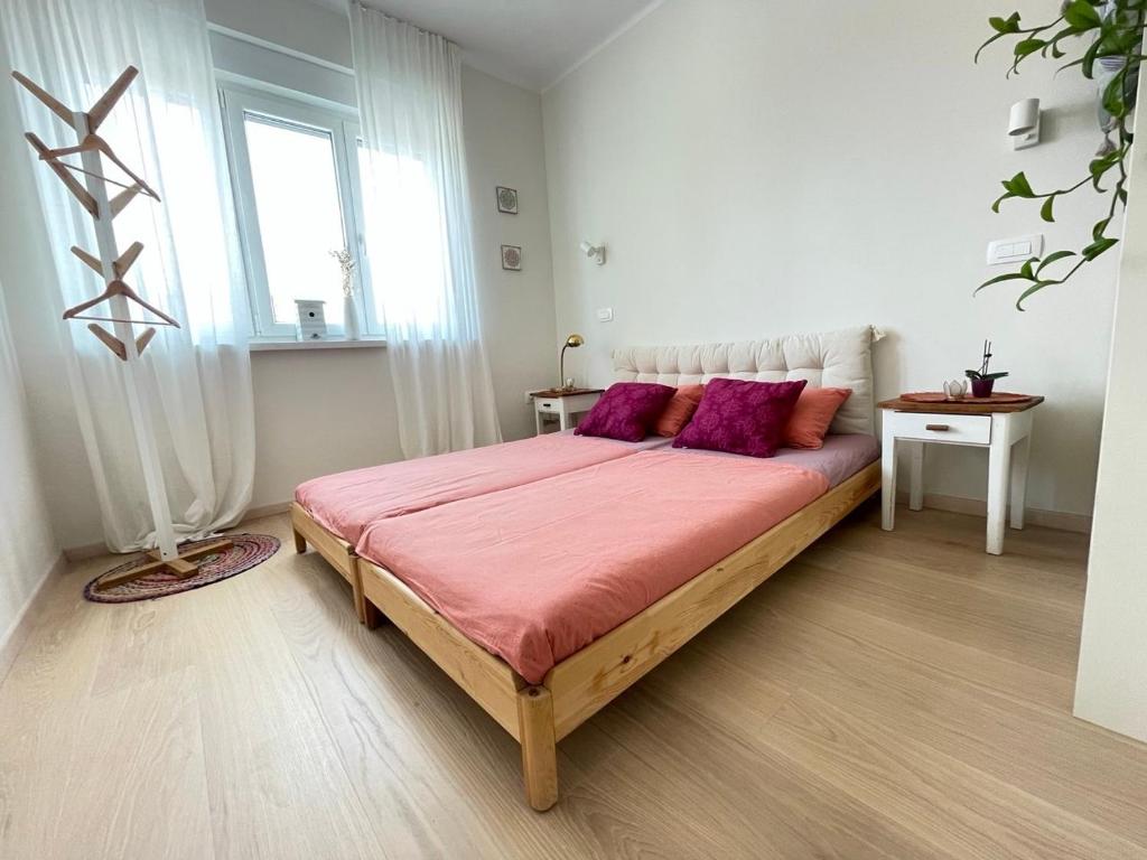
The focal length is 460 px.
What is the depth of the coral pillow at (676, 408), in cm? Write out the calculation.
Edges: (695, 384), (664, 437)
Physical size: about 35.9 cm
Size in pixels = sqrt((695 - 664)^2 + (437 - 384)^2) = 61 px
Depth = focal length * physical size / size in pixels = 460 * 35.9 / 61 = 270.7 cm
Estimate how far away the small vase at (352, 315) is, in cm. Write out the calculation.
Edges: (348, 295), (353, 340)
Physical size: about 29.6 cm
Size in pixels = sqrt((353 - 348)^2 + (340 - 295)^2) = 45 px
Depth = focal length * physical size / size in pixels = 460 * 29.6 / 45 = 302.6 cm
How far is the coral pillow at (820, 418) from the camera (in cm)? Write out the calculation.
Edges: (829, 387), (795, 449)
Physical size: about 33.1 cm
Size in pixels = sqrt((829 - 795)^2 + (449 - 387)^2) = 71 px
Depth = focal length * physical size / size in pixels = 460 * 33.1 / 71 = 214.5 cm
